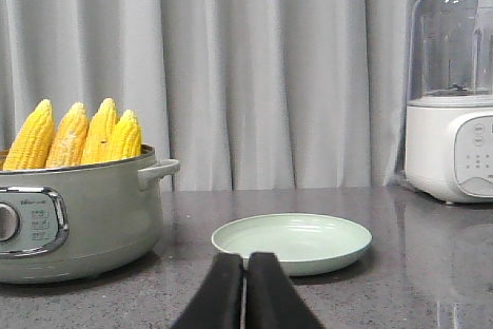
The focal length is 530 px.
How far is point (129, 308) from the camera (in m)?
0.529
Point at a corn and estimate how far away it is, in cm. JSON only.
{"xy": [27, 153], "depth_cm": 69.0}
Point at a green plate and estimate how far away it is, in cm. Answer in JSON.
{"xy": [313, 245], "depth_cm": 67.8}
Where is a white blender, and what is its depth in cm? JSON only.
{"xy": [474, 109], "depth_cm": 84.7}
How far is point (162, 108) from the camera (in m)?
1.043
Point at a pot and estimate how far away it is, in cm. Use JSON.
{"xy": [39, 225], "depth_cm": 54.5}
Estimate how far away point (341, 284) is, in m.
0.567
